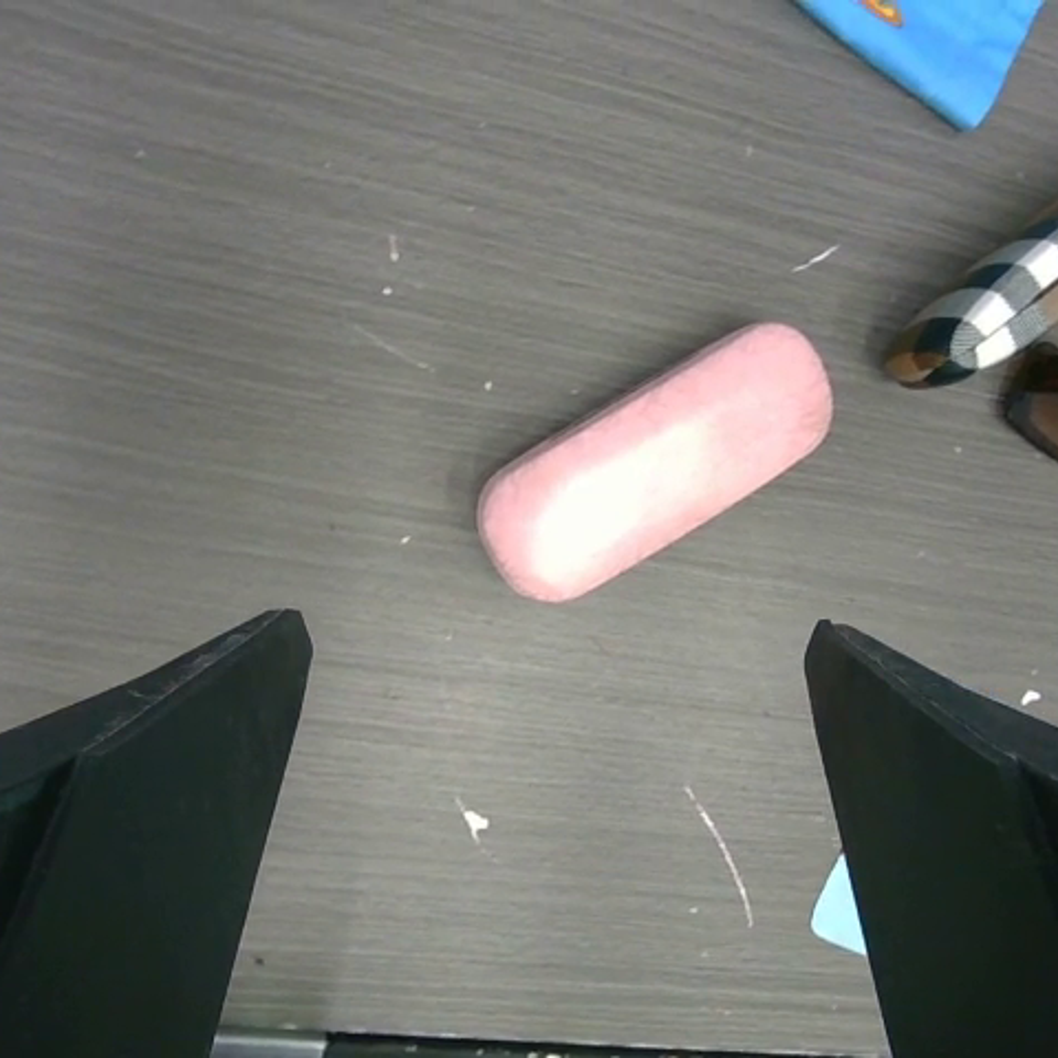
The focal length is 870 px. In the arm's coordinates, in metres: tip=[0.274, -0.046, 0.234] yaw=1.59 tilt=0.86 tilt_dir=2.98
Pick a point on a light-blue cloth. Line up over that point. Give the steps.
Light-blue cloth: at (951, 49)
Going straight down, the gripper lands at: (450, 551)
Gap right in the picture ≈ 0.220 m
Gap up in the picture ≈ 0.226 m
Picture right, in the arm's axes = (cos(yaw), sin(yaw)) = (cos(1.59), sin(1.59)) = (-0.019, 1.000)
Picture up, in the arm's axes = (-sin(yaw), cos(yaw)) = (-1.000, -0.019)
Move = gap right × picture right + gap up × picture up = 0.220 × (-0.019, 1.000) + 0.226 × (-1.000, -0.019) = (-0.230, 0.216) m
New position = tip + move = (0.274, -0.046) + (-0.230, 0.216) = (0.044, 0.170) m
Length of the move = √((-0.230)² + 0.216²) = 0.316 m
Lined up to begin with (within 0.02 m)? 0.316 ≥ 0.02, so no
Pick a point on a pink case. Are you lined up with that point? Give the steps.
Pink case: at (662, 461)
Going straight down, the gripper lands at: (450, 551)
Gap right in the picture ≈ 0.079 m
Gap up in the picture ≈ 0.037 m
Picture right, in the arm's axes = (cos(yaw), sin(yaw)) = (cos(1.59), sin(1.59)) = (-0.019, 1.000)
Picture up, in the arm's axes = (-sin(yaw), cos(yaw)) = (-1.000, -0.019)
Move = gap right × picture right + gap up × picture up = 0.079 × (-0.019, 1.000) + 0.037 × (-1.000, -0.019) = (-0.039, 0.078) m
New position = tip + move = (0.274, -0.046) + (-0.039, 0.078) = (0.235, 0.032) m
Length of the move = √((-0.039)² + 0.078²) = 0.087 m
Lined up (within 0.02 m)? 0.087 ≥ 0.02, so no
